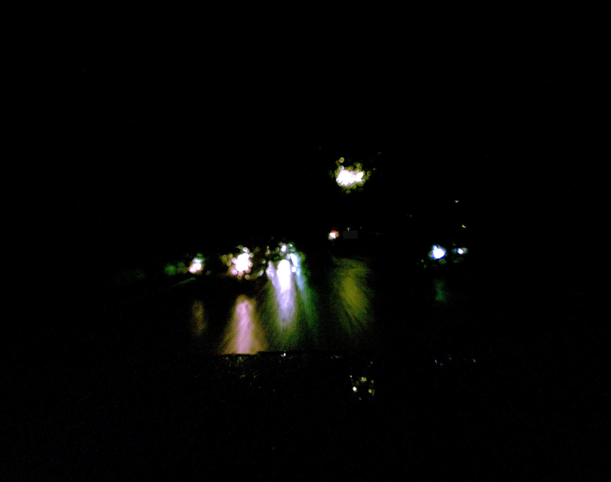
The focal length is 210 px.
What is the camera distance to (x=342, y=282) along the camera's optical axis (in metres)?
7.95

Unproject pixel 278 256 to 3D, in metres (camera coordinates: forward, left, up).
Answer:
(17.11, 2.26, -1.07)

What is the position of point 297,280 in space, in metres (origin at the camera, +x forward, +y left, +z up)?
(8.62, 0.36, -1.48)

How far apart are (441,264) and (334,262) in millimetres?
6584

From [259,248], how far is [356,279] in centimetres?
411

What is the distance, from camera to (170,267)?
8.98m

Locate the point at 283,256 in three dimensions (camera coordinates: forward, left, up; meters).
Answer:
(17.52, 1.89, -1.05)

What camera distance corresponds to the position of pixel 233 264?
6.91 metres

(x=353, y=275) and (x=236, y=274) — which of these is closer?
(x=236, y=274)

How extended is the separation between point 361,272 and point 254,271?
4.90m

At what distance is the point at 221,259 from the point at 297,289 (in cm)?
264

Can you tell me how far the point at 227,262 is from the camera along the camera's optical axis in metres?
6.88

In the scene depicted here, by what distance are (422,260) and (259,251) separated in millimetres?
6743

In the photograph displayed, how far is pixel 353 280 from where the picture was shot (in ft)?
26.6

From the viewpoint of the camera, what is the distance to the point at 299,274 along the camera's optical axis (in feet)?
33.0

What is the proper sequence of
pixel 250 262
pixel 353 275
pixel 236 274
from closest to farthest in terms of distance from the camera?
1. pixel 236 274
2. pixel 250 262
3. pixel 353 275

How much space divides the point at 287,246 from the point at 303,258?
1638 millimetres

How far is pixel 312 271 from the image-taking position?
10.5m

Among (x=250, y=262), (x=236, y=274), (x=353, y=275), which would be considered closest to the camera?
(x=236, y=274)

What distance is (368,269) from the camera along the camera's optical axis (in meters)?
12.1

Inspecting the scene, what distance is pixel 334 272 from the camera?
10.3 m
